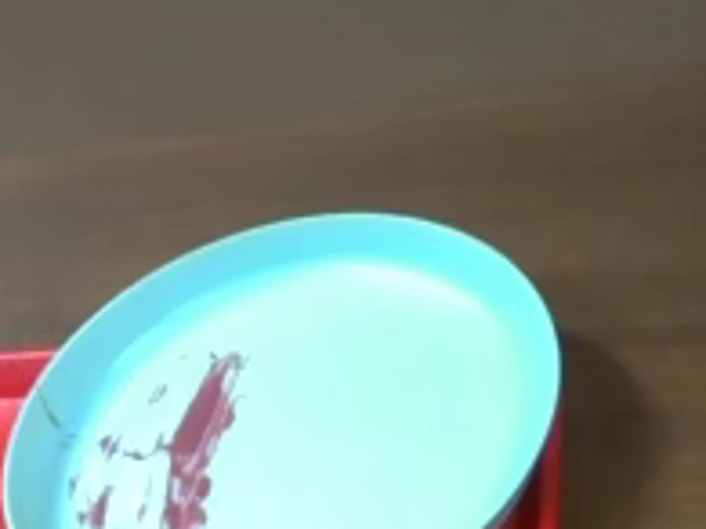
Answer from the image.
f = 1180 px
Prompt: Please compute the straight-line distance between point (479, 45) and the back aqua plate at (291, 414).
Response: The 3D distance between point (479, 45) and the back aqua plate at (291, 414) comes to 28 cm.

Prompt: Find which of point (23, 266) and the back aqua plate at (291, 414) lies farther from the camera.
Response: Comparing the back aqua plate at (291, 414) and point (23, 266), the more distant object is point (23, 266).

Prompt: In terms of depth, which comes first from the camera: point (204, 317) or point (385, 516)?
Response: Weighing point (204, 317) against point (385, 516) for camera distance, the nearer is point (385, 516).

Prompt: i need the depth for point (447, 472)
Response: Seen from the camera, point (447, 472) lies at a depth of 36 cm.

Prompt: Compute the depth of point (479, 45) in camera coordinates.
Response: The depth of point (479, 45) is 61 cm.

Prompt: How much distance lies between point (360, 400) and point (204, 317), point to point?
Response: The distance from point (360, 400) to point (204, 317) is 8 cm.

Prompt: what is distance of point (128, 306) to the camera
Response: The estimated depth of point (128, 306) from the camera is 44 cm.

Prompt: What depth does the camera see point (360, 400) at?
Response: The distance between the lens and point (360, 400) is 40 cm.

